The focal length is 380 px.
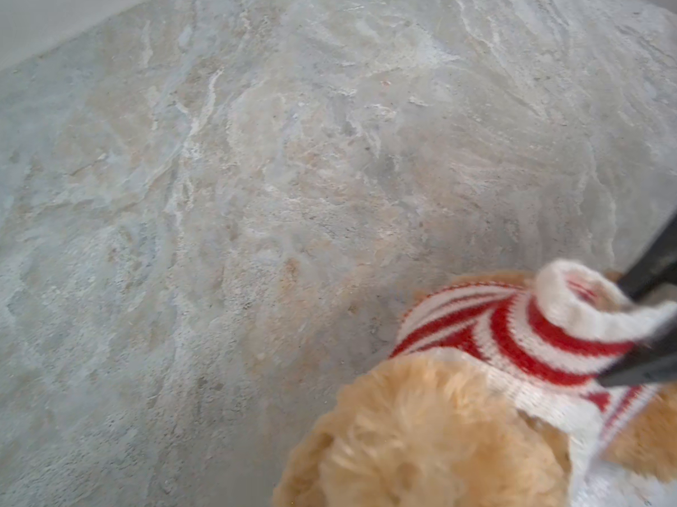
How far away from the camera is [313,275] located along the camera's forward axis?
12.46 inches

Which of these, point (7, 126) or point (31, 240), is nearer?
point (31, 240)

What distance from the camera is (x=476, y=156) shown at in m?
0.355

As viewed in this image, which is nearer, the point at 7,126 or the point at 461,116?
the point at 461,116

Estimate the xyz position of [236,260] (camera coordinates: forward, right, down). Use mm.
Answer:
(329, -82, 6)

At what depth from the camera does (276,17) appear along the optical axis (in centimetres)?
47.0

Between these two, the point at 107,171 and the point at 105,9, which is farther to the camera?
the point at 105,9

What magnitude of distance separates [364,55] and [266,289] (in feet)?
0.906

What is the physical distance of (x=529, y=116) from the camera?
37.3cm

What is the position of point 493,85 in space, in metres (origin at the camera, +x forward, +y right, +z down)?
(0.395, 0.171, -0.170)

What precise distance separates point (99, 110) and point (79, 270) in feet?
0.566

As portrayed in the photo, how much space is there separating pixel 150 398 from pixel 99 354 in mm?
54

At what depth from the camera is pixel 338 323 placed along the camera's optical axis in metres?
0.296

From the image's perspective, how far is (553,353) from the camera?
110mm

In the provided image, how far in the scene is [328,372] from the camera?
28.0 cm

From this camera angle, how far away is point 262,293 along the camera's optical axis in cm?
31.4

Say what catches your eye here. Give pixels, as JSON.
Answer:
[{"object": "sleeve cuff", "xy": [574, 299]}]

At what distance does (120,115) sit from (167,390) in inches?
10.76
